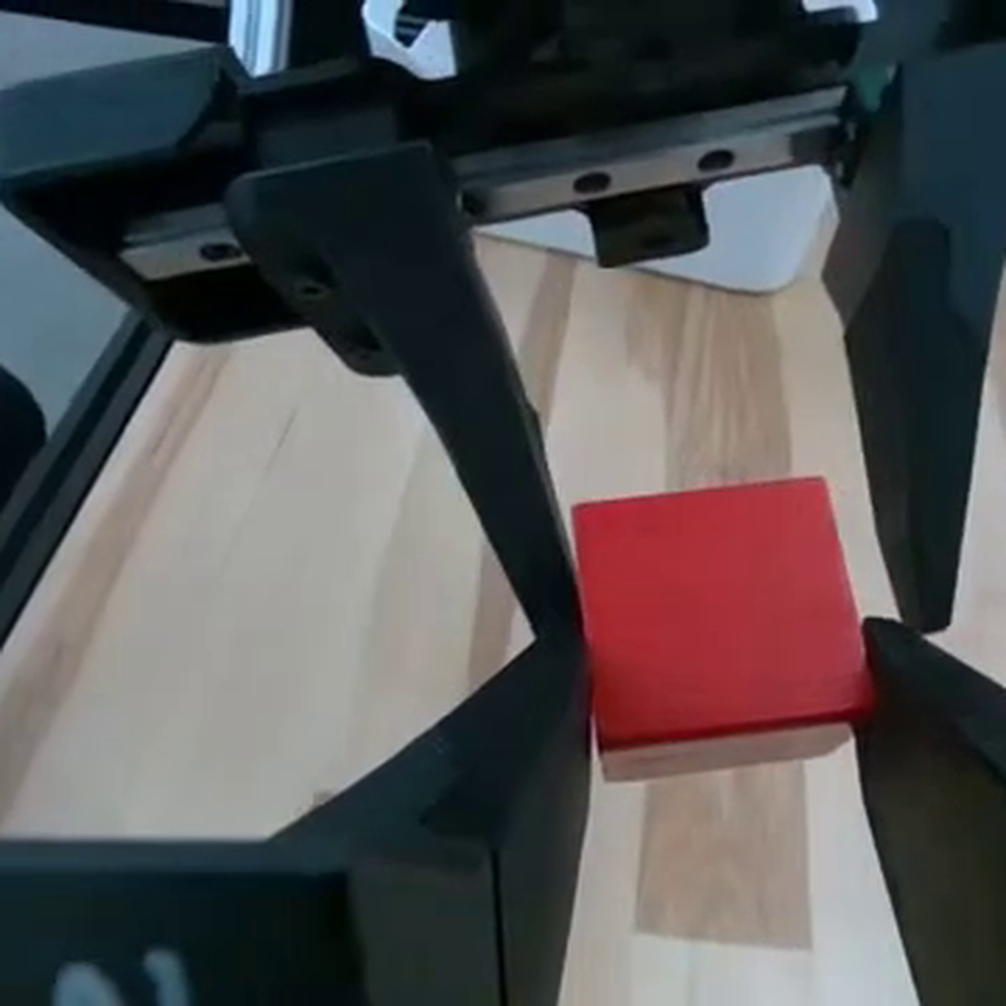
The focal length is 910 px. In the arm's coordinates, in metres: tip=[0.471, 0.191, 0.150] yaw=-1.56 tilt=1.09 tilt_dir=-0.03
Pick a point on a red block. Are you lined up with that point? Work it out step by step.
Red block: at (730, 674)
Where the gripper would land if lowered straight down: (715, 663)
Error right in the picture ≈ 0.000 m
Error up in the picture ≈ -0.006 m
Picture right, in the arm's axes = (cos(yaw), sin(yaw)) = (cos(-1.56), sin(-1.56)) = (0.011, -1.000)
Picture up, in the arm's axes = (-sin(yaw), cos(yaw)) = (1.000, 0.011)
Move = error right × picture right + error up × picture up = 0.000 × (0.011, -1.000) + (-0.006) × (1.000, 0.011) = (-0.006, 0.000) m
New position = tip + move = (0.471, 0.191) + (-0.006, 0.000) = (0.465, 0.191) m
Length of the move = √((-0.006)² + 0.000²) = 0.006 m
Lined up (within 0.02 m)? 0.006 < 0.02, so yes
